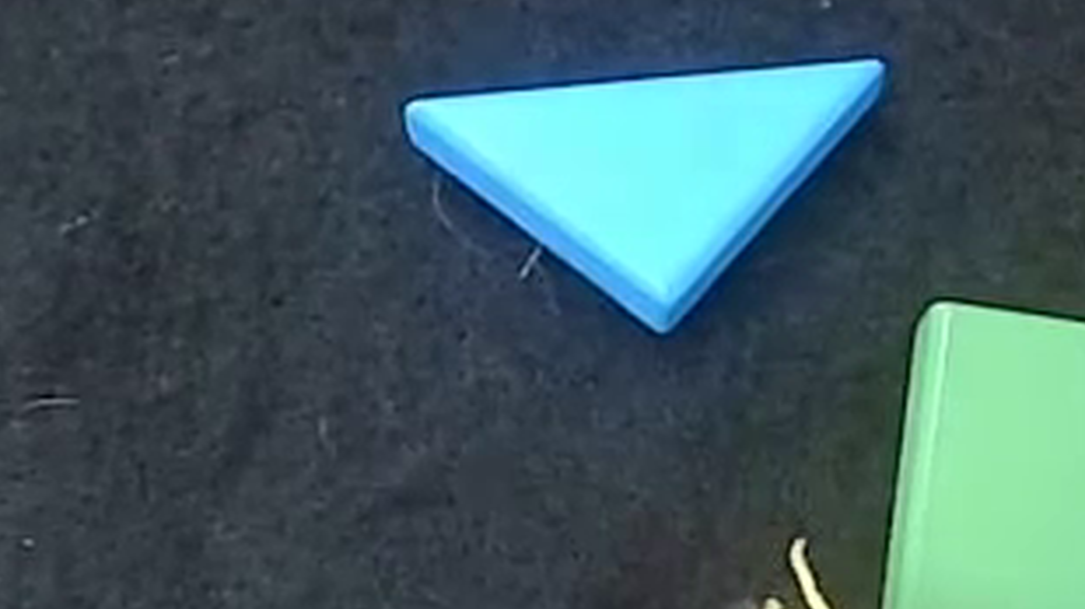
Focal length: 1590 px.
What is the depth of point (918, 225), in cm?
16.0
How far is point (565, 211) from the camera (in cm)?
15.6
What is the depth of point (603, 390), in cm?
15.8
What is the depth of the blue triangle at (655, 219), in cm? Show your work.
Real span ≈ 2.6 cm
Endpoints: (643, 80), (666, 331)
Span in the image = sqrt((666 - 643)^2 + (331 - 80)^2) = 252 px
Distance = focal length * real span / span in the image = 1590 * 2.6 / 252 = 16.4 cm
